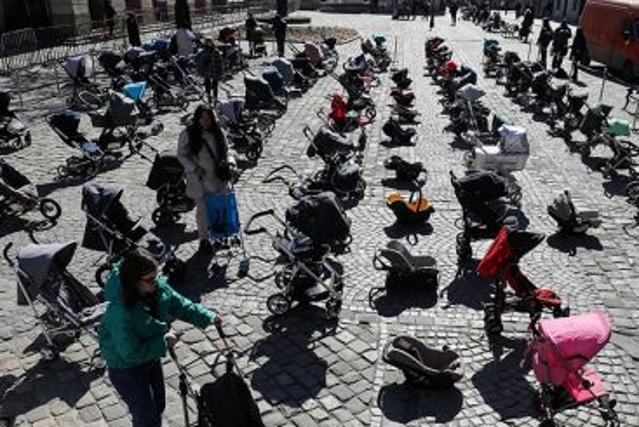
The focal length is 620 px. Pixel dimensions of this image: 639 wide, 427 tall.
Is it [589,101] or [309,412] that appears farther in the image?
[589,101]

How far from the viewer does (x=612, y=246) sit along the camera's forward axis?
32.5 ft

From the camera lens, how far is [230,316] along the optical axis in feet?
25.5

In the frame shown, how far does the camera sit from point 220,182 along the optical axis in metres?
8.91

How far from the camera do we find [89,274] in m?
8.84

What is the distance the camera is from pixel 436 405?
6074mm

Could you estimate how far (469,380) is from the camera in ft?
21.3

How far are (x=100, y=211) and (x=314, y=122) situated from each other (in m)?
9.66

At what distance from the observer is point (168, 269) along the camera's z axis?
28.1 feet

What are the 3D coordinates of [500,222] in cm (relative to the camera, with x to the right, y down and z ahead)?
(258, 14, 880)

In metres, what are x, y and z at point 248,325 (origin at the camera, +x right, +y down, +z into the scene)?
(-0.87, 1.39, 7.56)

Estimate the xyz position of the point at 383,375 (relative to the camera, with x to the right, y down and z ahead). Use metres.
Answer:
(0.70, 1.77, 6.58)

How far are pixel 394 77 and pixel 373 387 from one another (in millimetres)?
15226

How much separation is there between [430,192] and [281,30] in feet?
60.5

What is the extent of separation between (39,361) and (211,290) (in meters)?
2.35

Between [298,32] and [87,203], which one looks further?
[298,32]

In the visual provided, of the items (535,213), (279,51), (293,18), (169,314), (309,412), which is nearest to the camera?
(169,314)

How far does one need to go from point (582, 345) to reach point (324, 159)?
27.4 ft

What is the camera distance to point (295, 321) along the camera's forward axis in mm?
7652

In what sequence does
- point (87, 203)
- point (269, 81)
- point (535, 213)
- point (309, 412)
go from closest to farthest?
point (309, 412)
point (87, 203)
point (535, 213)
point (269, 81)

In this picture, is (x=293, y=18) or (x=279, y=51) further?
(x=293, y=18)

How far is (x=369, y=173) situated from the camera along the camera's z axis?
1353 centimetres

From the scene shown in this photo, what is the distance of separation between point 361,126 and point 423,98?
22.0 ft
